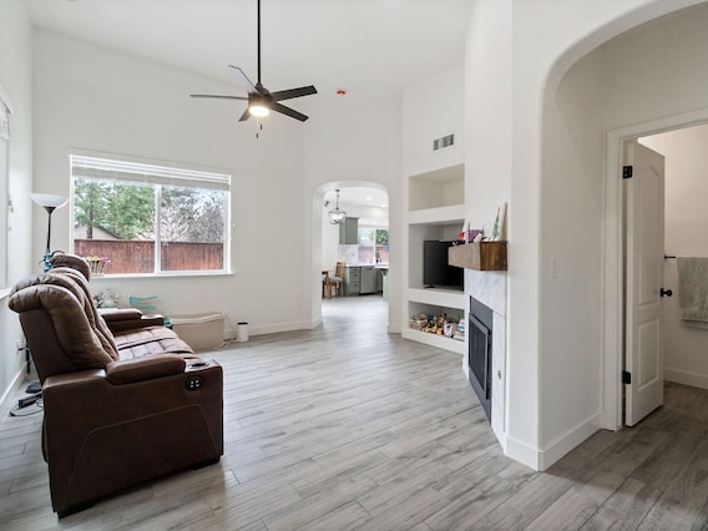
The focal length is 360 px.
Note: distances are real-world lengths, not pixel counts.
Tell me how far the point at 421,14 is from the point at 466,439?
3911mm

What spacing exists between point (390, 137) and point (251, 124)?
2108mm

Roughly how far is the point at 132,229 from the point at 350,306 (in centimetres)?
500

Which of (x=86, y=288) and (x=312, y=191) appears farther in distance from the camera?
(x=312, y=191)

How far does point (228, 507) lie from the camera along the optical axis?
1.70m

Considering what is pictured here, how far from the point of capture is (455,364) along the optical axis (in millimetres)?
3937

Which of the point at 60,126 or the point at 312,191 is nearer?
the point at 60,126

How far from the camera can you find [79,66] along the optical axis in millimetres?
3991

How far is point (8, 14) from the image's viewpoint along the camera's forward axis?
2863 millimetres

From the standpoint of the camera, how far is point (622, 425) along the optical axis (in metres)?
2.54

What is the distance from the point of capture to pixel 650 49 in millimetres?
2447

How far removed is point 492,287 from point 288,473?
175 centimetres

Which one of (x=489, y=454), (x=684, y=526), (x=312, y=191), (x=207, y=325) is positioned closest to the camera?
(x=684, y=526)

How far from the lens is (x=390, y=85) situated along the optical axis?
511 cm

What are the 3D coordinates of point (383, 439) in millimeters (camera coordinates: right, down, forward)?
(191, 1144, 2342)

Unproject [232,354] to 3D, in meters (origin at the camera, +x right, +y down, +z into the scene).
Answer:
(-1.48, 1.08, 4.31)

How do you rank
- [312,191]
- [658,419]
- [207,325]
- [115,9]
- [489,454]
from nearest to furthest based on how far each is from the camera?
[489,454] < [658,419] < [115,9] < [207,325] < [312,191]

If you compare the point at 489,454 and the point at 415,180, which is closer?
the point at 489,454

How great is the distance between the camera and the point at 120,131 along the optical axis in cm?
424

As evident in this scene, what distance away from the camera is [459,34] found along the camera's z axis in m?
3.94

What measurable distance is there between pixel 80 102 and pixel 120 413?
3.93m

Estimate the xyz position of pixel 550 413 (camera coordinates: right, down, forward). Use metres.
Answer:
(1.16, 0.88, 2.12)

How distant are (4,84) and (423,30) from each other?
12.6ft
